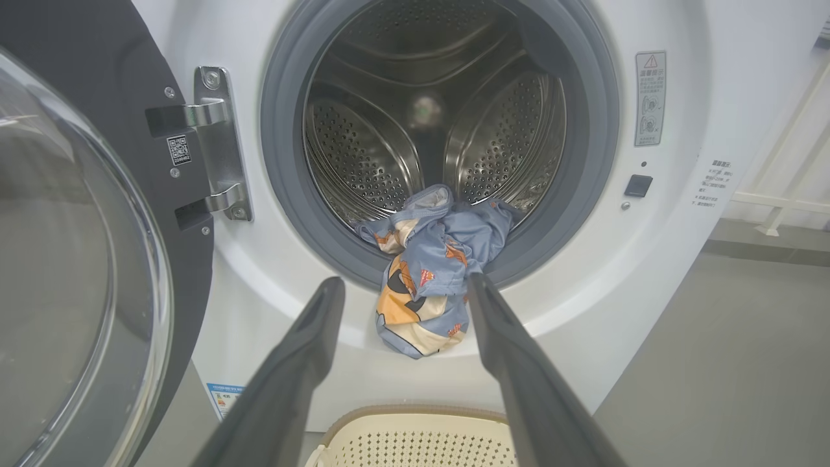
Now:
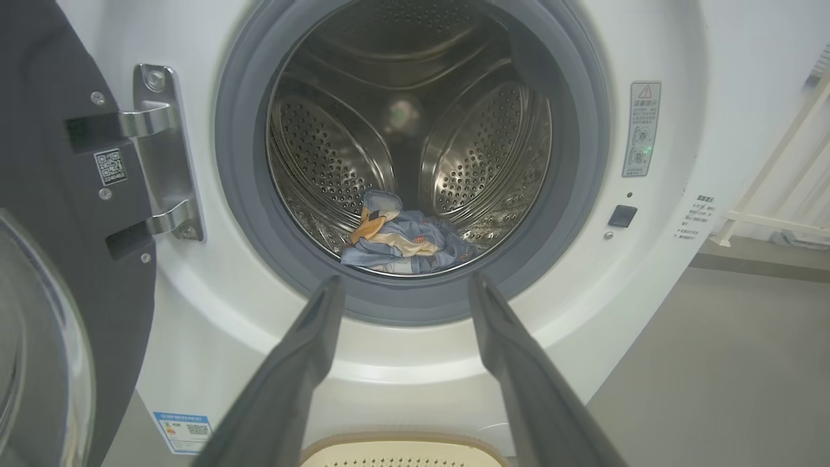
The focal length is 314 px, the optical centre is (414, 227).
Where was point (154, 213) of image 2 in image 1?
[212, 192]
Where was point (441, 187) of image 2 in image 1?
[465, 179]
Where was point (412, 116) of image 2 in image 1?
[434, 111]
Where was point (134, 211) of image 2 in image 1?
[196, 189]
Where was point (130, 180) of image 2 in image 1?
[193, 162]
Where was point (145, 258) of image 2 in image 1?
[205, 231]
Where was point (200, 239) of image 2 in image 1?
[248, 219]
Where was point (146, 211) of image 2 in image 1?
[206, 190]
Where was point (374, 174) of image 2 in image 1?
[401, 170]
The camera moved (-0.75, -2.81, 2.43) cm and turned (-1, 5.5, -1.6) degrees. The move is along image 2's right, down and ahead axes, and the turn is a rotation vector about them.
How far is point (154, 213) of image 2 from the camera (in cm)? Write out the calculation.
Same point in image 1: (212, 192)
Lens distortion: too large to triangulate
Depth by eye ≈ 22.1 cm
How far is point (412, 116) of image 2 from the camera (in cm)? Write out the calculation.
Same point in image 1: (434, 111)
Lens distortion: small
Without the rotation = (434, 111) rotated by (1, -5.5, 1.6) degrees = (407, 105)
Shift in y = 105 - 116 = -11 px
Pixels from centre = 105 - 227 = -122 px
Depth = (focal length × move down - pixels from centre × move ahead) / shift = (314 × (-2.81) - (-122) × 2.43) / (-11) = (-882.34 - (-296.46)) / (-11) = -585.88 / (-11) = 53.3 cm
